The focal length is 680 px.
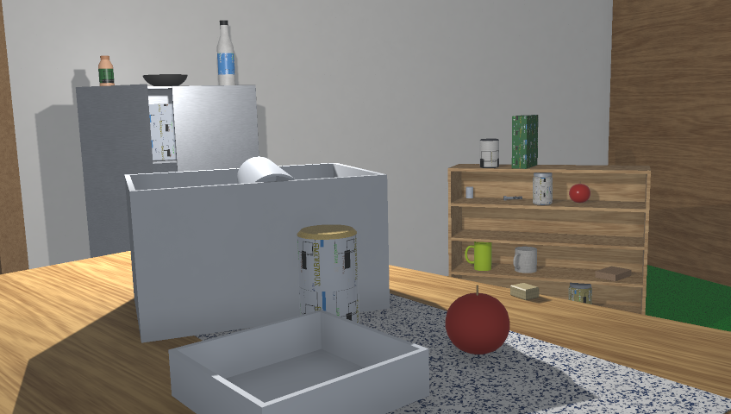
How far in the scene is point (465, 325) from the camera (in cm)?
67.1

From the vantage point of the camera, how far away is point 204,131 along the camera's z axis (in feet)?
7.818

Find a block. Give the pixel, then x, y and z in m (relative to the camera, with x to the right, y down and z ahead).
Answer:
[524, 291], at (0.207, 0.109, 0.880)

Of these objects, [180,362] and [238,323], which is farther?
[238,323]

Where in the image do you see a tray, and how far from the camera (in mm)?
[299, 366], 666 mm

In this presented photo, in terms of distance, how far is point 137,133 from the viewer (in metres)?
2.117

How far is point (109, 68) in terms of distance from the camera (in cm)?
231.2

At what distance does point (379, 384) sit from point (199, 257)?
299 millimetres

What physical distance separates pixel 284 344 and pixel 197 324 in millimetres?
143

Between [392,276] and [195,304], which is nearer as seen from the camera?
[195,304]

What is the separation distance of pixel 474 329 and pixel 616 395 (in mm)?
142

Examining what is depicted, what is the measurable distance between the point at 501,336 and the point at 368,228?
0.756ft

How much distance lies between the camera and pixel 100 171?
86.97 inches

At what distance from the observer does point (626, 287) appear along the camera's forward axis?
8.679ft

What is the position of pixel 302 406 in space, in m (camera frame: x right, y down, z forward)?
(-0.048, 0.150, 0.510)

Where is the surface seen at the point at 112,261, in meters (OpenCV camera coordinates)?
(-0.435, 0.094, 1.164)

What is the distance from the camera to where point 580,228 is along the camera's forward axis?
2.674 metres

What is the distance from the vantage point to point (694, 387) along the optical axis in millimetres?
606

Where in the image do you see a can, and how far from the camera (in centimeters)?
(328, 270), 71.6 centimeters

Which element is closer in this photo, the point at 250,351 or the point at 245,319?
the point at 250,351
